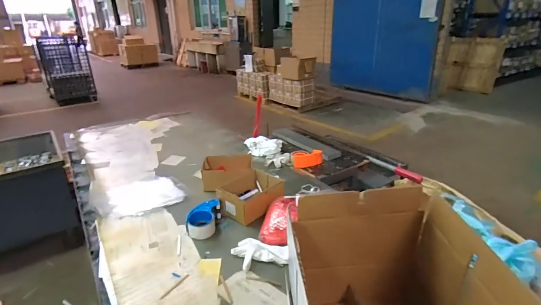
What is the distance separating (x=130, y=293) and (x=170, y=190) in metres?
0.489

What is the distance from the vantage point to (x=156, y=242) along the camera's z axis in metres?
0.955

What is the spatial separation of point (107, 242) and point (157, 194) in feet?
0.940

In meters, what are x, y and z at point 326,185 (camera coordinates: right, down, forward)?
(0.233, 0.135, 1.309)

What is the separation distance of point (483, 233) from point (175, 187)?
1.067 m

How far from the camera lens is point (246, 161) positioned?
133.3 cm

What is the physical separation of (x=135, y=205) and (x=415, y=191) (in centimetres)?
99.6

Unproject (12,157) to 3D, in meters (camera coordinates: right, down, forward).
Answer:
(-1.768, 0.036, 2.167)

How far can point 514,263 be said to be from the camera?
2.878ft

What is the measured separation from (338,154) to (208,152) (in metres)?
0.641

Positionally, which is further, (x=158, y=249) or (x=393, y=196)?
(x=158, y=249)

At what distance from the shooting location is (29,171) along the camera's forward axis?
6.497ft

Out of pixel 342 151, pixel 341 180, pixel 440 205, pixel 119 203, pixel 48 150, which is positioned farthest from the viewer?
pixel 48 150

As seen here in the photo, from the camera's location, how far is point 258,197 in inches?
40.44

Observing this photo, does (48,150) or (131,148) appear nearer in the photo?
(131,148)

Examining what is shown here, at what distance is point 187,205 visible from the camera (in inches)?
46.48

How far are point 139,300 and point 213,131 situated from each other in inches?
46.70

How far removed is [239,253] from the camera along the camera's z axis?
89.4 cm

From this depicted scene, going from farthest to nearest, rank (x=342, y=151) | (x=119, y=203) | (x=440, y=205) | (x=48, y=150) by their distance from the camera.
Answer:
(x=48, y=150) → (x=342, y=151) → (x=119, y=203) → (x=440, y=205)

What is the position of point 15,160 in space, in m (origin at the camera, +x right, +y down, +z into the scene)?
(-1.691, 0.055, 2.094)

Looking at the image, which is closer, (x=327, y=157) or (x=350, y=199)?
(x=350, y=199)

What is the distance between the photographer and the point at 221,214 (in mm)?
1064

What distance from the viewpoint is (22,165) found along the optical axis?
6.886 ft
